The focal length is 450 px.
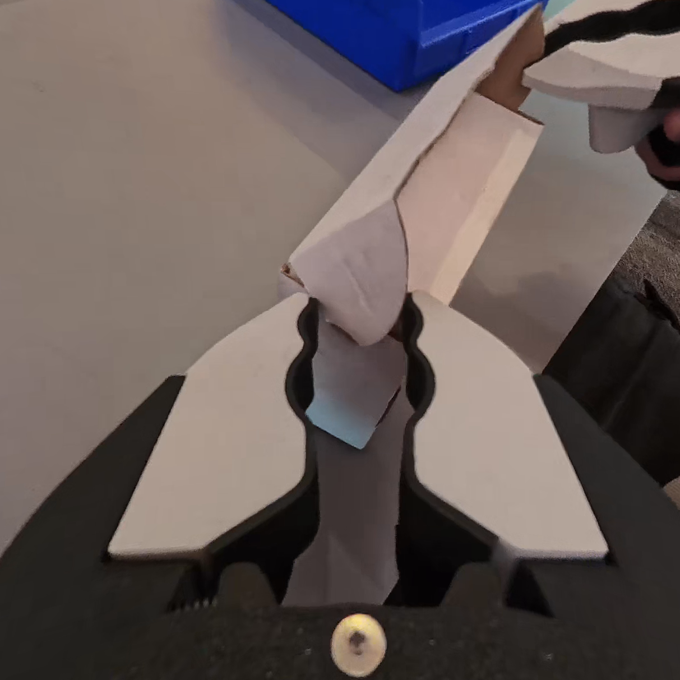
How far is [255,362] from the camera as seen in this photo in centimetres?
9.8

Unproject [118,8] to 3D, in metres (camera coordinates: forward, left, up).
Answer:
(0.401, 0.192, 0.292)

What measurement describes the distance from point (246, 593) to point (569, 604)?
0.040m

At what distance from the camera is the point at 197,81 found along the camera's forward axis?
1.194 ft

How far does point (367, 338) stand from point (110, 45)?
390mm

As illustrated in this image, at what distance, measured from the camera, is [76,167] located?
30.4 cm

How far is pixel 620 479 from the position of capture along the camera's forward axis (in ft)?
0.228

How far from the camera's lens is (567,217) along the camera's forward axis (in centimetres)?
33.6

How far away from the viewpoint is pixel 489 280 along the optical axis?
0.971 ft

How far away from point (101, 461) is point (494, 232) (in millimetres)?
302

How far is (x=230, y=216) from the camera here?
0.978 ft

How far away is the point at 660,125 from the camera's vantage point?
0.204m

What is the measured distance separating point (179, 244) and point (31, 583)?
0.247m

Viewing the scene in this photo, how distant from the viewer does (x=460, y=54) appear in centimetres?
38.9

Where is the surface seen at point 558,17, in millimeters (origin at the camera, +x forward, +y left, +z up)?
(191, -97, 143)

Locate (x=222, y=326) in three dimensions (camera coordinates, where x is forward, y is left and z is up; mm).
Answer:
(258, 65, 8)
